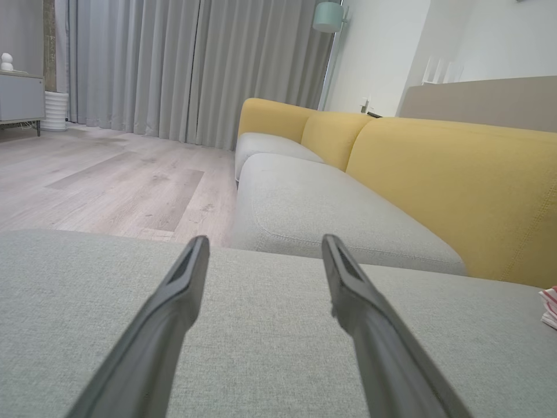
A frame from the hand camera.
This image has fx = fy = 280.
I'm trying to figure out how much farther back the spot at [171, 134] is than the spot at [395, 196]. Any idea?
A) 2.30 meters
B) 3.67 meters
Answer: A) 2.30 meters
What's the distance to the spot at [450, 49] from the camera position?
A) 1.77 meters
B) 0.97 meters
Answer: A) 1.77 meters
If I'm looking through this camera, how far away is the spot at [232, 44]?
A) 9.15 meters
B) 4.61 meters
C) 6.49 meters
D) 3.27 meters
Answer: D) 3.27 meters
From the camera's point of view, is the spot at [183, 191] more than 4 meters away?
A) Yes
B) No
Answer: B) No
